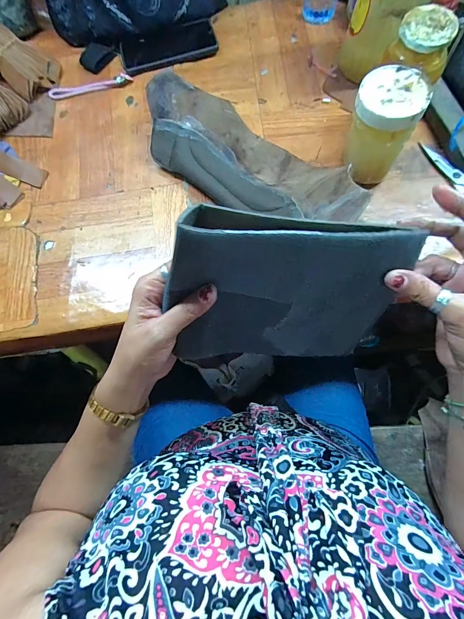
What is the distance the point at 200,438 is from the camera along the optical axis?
380 millimetres

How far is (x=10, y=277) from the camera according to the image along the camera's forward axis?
0.439 metres

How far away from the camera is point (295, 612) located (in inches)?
5.74

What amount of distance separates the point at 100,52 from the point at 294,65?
336 millimetres

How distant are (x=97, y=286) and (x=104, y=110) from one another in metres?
0.318

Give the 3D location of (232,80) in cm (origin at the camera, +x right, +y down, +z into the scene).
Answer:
(0.1, -38.7, 53.5)

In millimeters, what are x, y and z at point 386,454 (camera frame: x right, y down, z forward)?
(297, 279, 607)

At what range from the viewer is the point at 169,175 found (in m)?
0.483

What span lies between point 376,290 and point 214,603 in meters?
0.234

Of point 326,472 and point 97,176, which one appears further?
point 97,176

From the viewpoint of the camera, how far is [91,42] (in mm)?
546

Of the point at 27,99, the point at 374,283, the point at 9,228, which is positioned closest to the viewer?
the point at 374,283

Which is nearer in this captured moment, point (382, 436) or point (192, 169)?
point (192, 169)

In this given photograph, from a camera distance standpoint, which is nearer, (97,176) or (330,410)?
(97,176)

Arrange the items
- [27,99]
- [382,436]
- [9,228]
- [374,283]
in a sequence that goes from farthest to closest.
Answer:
[382,436], [27,99], [9,228], [374,283]

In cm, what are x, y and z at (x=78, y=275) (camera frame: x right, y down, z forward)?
(-21.2, -4.7, 43.6)

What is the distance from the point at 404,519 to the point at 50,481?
0.341 meters

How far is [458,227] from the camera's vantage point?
26.3cm

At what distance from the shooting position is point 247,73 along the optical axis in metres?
0.539

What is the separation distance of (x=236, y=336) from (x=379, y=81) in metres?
0.353

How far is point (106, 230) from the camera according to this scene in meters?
0.453

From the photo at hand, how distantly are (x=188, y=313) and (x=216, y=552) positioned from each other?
162 millimetres

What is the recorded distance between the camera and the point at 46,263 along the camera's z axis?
44.2cm
